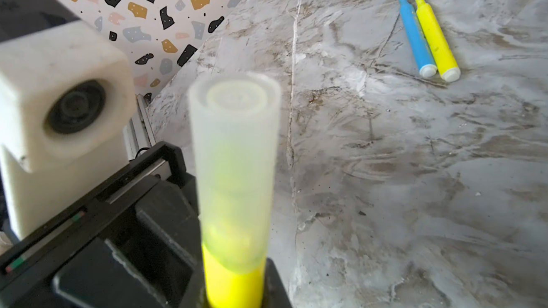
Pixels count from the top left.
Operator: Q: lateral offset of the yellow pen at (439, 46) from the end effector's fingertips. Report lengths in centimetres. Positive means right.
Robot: +21
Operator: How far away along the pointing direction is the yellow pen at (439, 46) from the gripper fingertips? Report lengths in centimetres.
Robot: 22
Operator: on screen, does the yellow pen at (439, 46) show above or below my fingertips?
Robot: above
